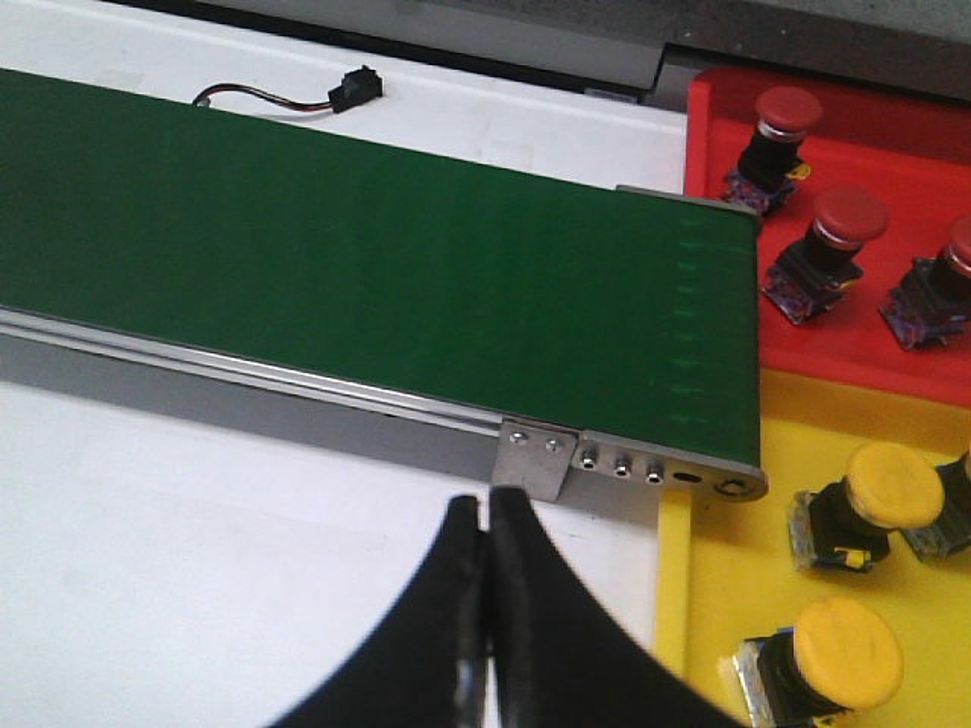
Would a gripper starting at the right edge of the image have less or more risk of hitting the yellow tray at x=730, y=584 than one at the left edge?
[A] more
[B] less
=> [A]
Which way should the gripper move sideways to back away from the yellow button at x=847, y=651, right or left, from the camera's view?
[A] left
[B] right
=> [A]
